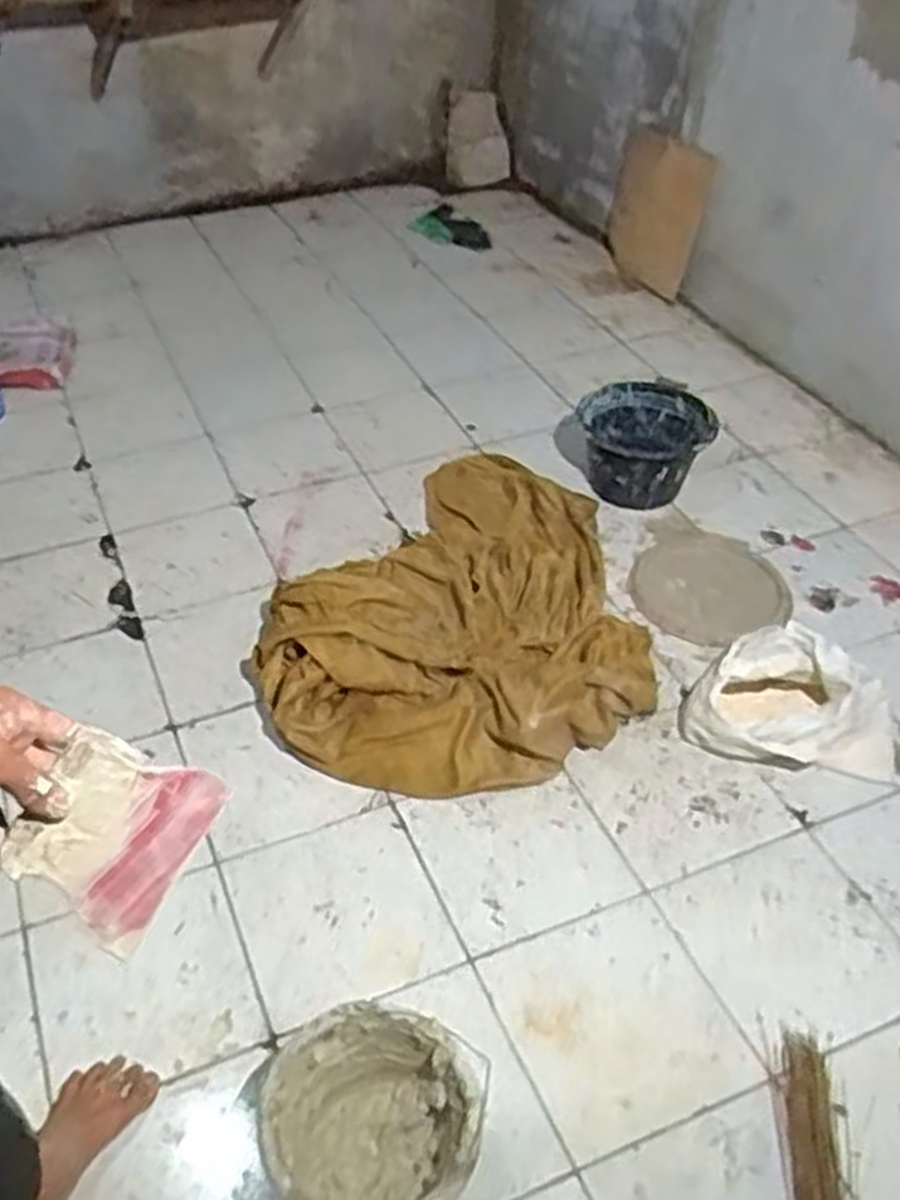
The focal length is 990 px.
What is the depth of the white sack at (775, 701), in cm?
170.7
